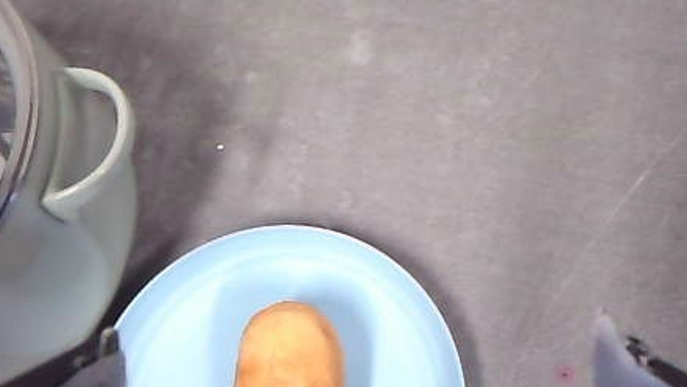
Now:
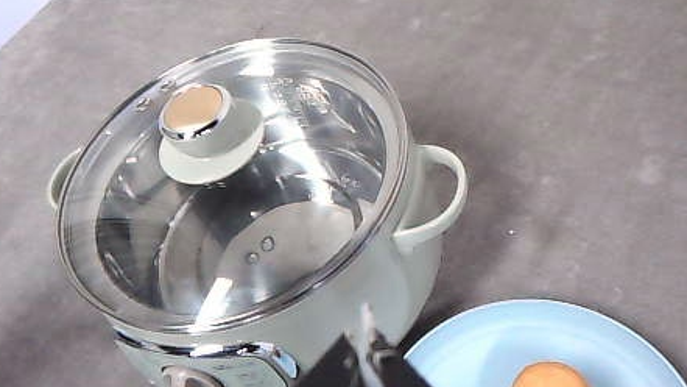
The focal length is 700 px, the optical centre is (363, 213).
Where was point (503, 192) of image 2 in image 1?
[204, 99]
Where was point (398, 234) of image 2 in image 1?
[49, 200]
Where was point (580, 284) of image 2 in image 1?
[305, 195]
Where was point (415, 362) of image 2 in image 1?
[130, 330]
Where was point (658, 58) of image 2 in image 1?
out of view
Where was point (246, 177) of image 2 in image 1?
out of view
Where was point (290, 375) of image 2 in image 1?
out of view
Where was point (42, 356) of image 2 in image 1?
out of view
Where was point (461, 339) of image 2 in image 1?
[180, 292]
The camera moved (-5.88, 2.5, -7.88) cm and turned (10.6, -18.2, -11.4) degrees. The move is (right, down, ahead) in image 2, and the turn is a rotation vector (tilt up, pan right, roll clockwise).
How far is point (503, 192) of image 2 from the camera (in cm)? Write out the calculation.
Match in image 1: (204, 99)
Lens distortion: small
Without the rotation = (204, 99) rotated by (-10.6, 18.2, 11.4) degrees = (441, 224)
Disparity in x = 441 - 503 = -62 px
Pixels from centre = 441 - 363 = 78 px
Depth = (focal length * move right - pixels from centre * move ahead) / disparity = (700 * (-5.88) - 78 * (-7.88)) / (-62) = (-4116 - (-614.64)) / (-62) = -3501.36 / (-62) = 56.5 cm
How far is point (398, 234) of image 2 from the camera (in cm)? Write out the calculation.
Match in image 1: (49, 200)
Lens distortion: small
Without the rotation = (49, 200) rotated by (-10.6, 18.2, 11.4) degrees = (283, 290)
Disparity in x = 283 - 398 = -115 px
Pixels from centre = 283 - 363 = -80 px
Depth = (focal length * move right - pixels from centre * move ahead) / disparity = (700 * (-5.88) - (-80) * (-7.88)) / (-115) = (-4116 - 630.4) / (-115) = -4746.4 / (-115) = 41.3 cm
